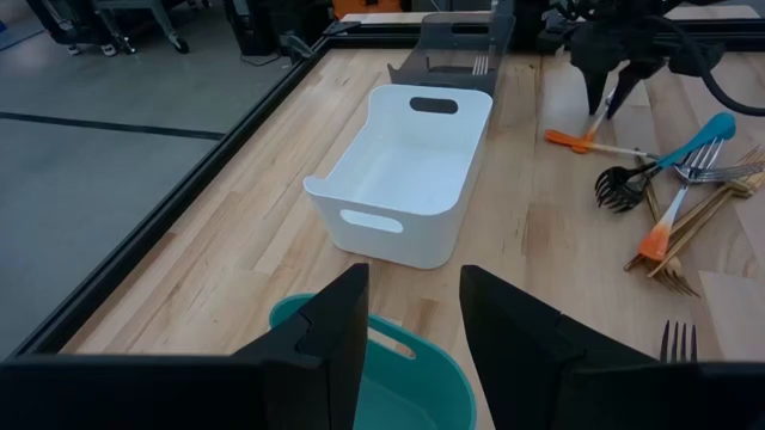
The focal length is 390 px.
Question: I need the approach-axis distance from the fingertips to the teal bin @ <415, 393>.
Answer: about 11.2 centimetres

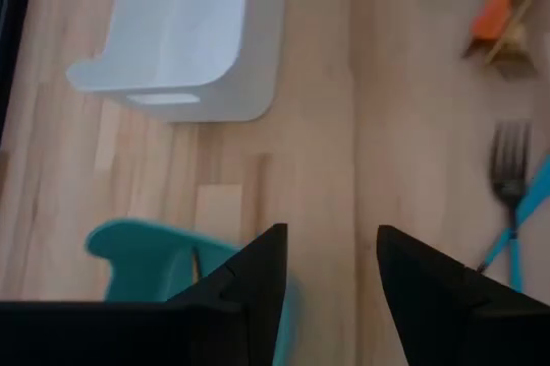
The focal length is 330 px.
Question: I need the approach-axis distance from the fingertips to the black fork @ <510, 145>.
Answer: about 12.8 centimetres

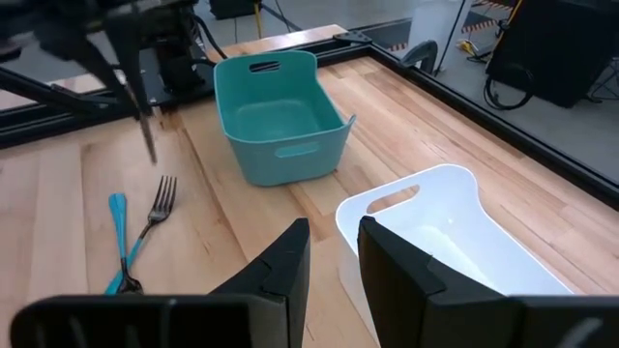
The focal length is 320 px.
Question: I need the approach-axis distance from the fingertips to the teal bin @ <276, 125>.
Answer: about 36.2 centimetres

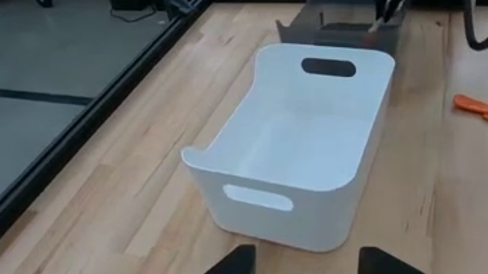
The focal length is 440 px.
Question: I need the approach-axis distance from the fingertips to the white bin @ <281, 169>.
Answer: about 32.0 centimetres

